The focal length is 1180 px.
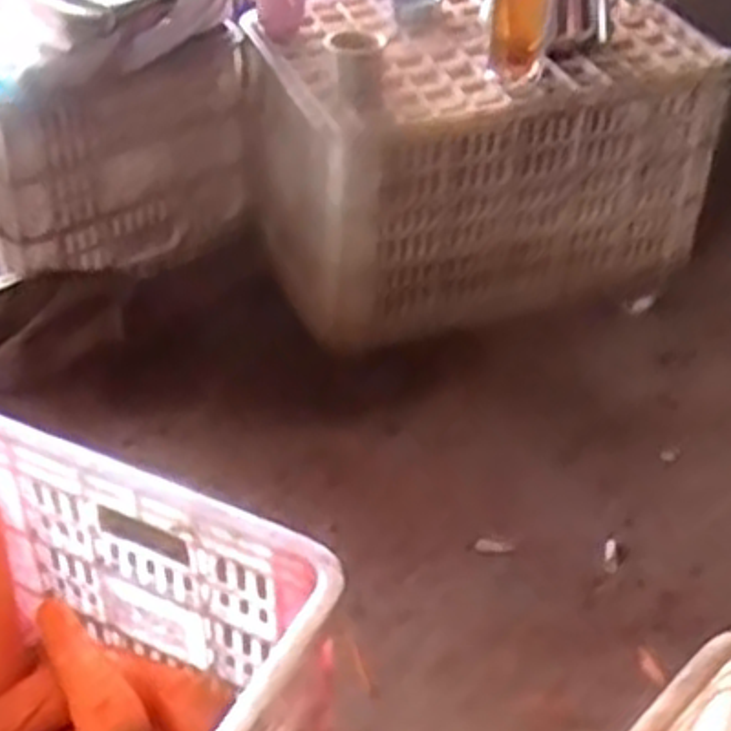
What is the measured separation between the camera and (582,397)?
4.434 feet

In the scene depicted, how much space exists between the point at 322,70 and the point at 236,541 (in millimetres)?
692

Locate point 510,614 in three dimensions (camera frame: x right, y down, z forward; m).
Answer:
(0.137, 0.236, 1.110)

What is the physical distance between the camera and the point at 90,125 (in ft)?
4.558

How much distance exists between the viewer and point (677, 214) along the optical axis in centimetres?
149.8

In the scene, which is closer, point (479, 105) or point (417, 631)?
point (417, 631)

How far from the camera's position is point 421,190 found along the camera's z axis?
1.343 meters

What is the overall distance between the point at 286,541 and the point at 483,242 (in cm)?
72.9

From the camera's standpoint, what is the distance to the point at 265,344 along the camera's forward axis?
1.388m

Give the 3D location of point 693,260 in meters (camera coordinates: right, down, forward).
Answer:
(0.423, -0.134, 1.561)

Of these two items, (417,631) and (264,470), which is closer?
(417,631)

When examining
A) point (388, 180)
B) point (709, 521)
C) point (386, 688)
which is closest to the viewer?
point (386, 688)

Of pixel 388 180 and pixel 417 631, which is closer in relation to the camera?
pixel 417 631

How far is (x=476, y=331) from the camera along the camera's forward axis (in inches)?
58.77

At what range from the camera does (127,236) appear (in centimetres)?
149.4

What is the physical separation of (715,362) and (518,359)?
0.226 meters

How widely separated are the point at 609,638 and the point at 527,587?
9.0cm

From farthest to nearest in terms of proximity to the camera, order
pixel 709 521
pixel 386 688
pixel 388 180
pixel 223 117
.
pixel 223 117 > pixel 388 180 > pixel 709 521 > pixel 386 688

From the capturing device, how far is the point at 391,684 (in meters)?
1.038

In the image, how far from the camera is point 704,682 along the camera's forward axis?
0.718m

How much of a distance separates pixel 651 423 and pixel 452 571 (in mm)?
310

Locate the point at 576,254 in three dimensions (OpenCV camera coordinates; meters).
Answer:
(0.261, -0.136, 1.492)

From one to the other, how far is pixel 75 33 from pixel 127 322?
1.094 feet
